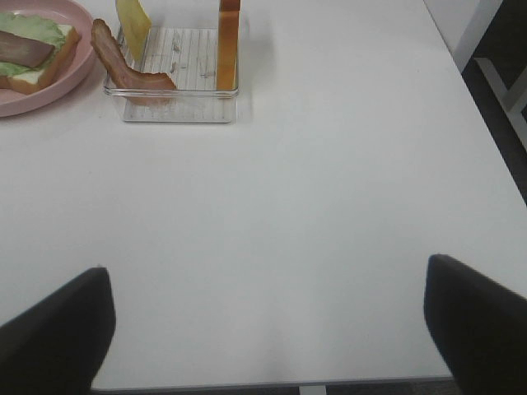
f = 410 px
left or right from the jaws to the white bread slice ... Left
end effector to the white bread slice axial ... 0.35 m
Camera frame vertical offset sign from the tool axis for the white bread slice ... Up
